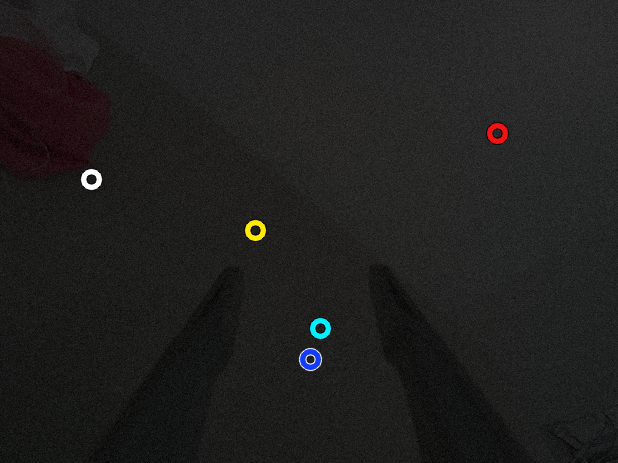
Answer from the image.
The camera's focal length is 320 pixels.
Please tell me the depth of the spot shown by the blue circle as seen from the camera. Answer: ~24.1 cm
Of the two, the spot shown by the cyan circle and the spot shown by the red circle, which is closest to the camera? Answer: The spot shown by the cyan circle
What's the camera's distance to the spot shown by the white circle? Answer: ~21.0 cm
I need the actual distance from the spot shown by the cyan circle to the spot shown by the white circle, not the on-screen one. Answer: ~20.3 cm
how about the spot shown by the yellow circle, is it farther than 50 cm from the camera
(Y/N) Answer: N
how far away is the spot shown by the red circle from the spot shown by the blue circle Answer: ~53.2 cm
